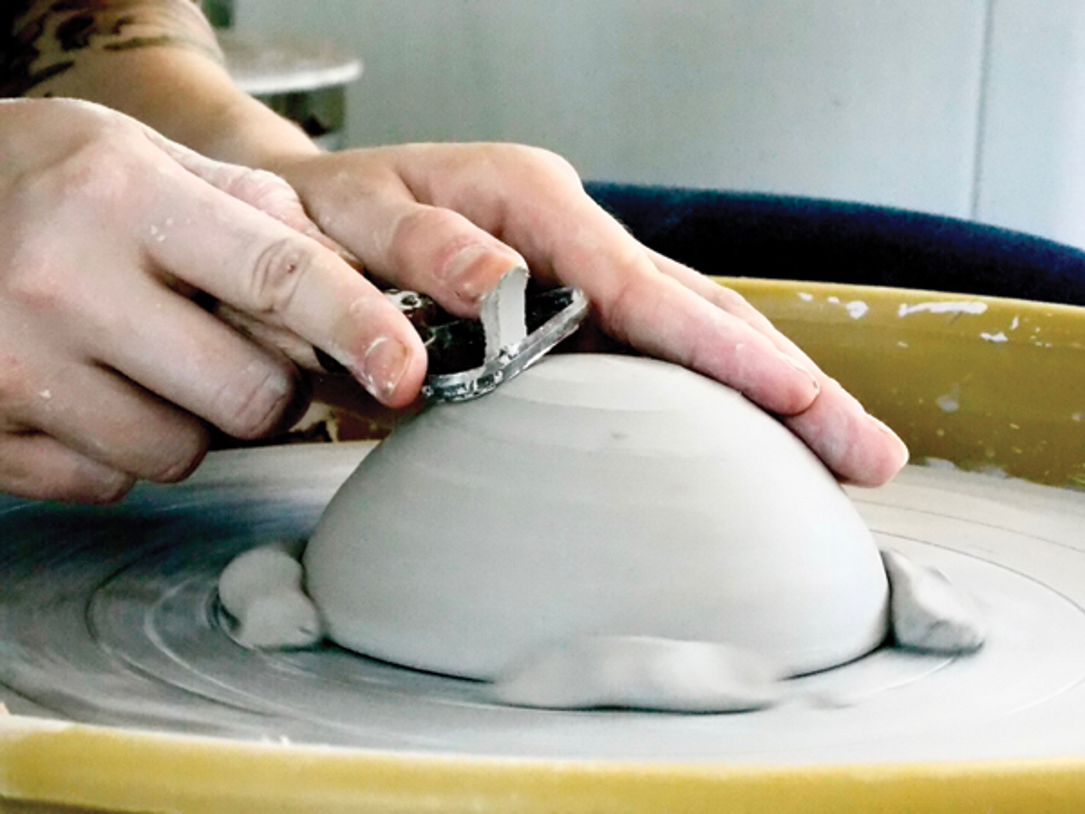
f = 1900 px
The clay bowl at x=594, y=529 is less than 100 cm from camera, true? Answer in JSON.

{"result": true}

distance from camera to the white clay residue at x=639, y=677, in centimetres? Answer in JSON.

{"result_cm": 43.5}

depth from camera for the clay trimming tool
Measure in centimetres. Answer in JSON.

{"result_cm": 48.0}

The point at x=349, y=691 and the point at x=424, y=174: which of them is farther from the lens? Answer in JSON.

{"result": "point at x=424, y=174"}

